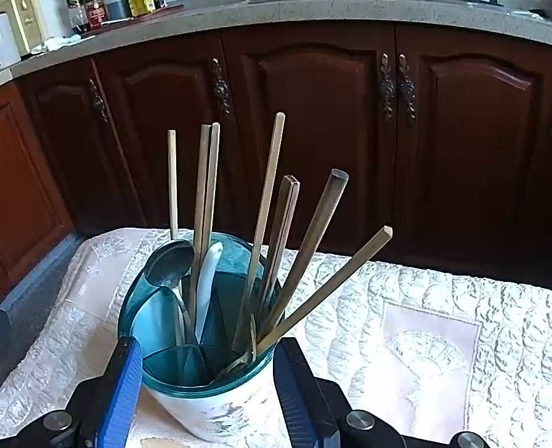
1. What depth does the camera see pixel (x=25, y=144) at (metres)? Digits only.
1.108
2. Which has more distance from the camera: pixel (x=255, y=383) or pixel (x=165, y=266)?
pixel (x=165, y=266)
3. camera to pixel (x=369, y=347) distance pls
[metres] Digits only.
0.335
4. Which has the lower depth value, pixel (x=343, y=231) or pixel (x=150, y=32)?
pixel (x=150, y=32)
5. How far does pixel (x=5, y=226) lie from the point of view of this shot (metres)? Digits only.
1.068
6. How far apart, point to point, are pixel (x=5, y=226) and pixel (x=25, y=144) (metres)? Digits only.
0.303
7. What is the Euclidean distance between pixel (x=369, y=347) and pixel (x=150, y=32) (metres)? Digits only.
0.861
